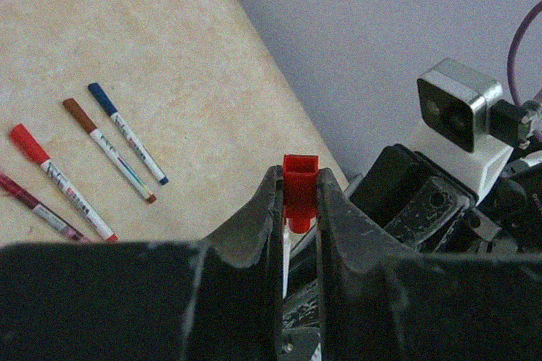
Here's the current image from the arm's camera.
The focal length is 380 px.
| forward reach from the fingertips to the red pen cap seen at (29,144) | 12.7 cm |
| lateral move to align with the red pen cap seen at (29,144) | Left: 25.0 cm |
